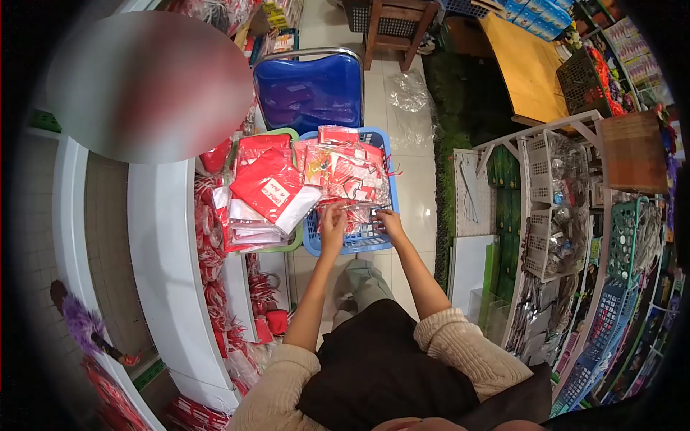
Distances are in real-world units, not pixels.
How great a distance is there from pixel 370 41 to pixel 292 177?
95.0cm

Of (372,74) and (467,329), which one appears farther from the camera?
(372,74)

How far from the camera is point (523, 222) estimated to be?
861mm

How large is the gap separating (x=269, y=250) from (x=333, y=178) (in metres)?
0.310

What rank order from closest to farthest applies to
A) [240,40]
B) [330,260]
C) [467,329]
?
[467,329] < [330,260] < [240,40]

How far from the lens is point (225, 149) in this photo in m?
0.605

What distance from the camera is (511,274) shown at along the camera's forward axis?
3.686ft

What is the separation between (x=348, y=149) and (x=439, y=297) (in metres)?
0.515

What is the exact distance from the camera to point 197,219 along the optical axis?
63.6 centimetres

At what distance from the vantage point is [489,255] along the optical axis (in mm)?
1212

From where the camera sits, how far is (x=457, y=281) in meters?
1.220

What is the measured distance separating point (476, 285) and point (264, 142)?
1397mm

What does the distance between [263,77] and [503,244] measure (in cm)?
151.1

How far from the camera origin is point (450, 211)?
50.23 inches

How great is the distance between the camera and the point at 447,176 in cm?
126.1

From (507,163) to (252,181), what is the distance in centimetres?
125.0

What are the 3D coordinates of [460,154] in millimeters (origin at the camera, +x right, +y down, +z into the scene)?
(667, -395, 1235)

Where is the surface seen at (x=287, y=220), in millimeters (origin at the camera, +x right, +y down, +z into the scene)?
(-194, 10, 624)

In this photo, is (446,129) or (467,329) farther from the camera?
(446,129)

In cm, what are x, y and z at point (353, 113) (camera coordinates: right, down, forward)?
(0.0, -34.2, 67.3)

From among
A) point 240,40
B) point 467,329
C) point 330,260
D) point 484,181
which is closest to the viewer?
point 467,329

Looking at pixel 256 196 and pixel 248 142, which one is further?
pixel 248 142

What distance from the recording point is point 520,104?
0.634 meters
